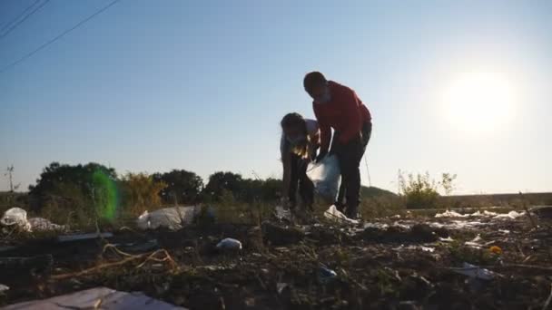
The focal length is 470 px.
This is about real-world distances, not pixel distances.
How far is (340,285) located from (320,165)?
3.77 metres

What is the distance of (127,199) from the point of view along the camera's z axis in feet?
32.2

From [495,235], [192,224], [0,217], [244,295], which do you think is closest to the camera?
[244,295]

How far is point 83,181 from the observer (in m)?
19.3

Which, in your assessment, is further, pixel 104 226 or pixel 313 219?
pixel 104 226

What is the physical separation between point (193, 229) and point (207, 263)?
4.32 ft

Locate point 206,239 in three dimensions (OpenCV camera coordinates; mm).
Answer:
(-425, 519, 2857)

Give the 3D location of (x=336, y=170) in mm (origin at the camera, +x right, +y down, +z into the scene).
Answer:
(662, 174, 5121)

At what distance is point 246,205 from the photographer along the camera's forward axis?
4.52 metres

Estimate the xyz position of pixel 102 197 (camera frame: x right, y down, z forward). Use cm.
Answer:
(-212, 52, 571)

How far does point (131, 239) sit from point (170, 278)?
64.5 inches

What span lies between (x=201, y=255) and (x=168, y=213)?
2137 mm

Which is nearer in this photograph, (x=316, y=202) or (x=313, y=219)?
(x=313, y=219)

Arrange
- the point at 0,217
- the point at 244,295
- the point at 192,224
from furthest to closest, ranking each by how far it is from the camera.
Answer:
the point at 0,217
the point at 192,224
the point at 244,295

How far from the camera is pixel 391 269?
1.70 metres

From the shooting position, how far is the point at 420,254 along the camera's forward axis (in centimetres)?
200

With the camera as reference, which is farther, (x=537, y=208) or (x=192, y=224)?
(x=537, y=208)

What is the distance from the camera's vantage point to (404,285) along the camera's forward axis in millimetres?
1531

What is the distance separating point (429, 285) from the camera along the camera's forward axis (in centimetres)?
153

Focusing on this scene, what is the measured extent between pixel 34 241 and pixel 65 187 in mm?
4717

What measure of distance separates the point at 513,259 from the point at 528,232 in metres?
1.24

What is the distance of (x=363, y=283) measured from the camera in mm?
1554

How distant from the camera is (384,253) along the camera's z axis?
82.0 inches
